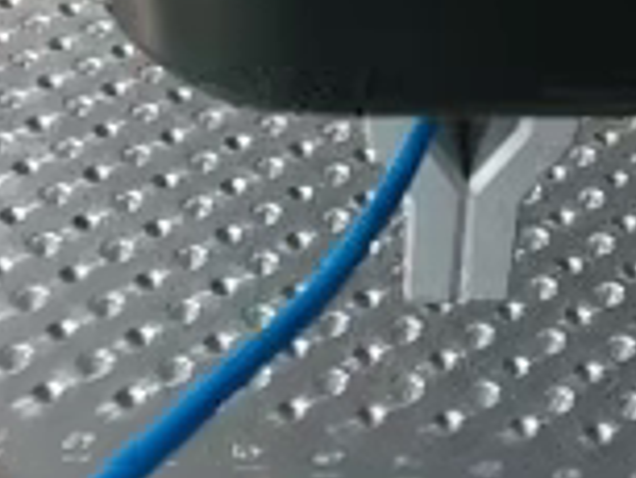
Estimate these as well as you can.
- closer one? point [2, 118] / point [525, 438]
- point [525, 438]
- Is point [2, 243] more than 30 inches from where the picture was taken? Reply YES or NO.
- NO
- need distance point [446, 413] to point [2, 243]
Roughly is fine.
- ~5 inches
- How far is point [446, 413] from me, looking through this camera? Roughly is fine.
- ~13 inches
- Checking: how far is point [176, 372] from my camera right now? Roughly is fine.
- ~13 inches
- what is distance of point [214, 284] to the camera
Roughly is fine.
- ~14 inches
- Now find how far point [525, 438] is from point [176, 372]. Roughly is fine.
- ~4 inches
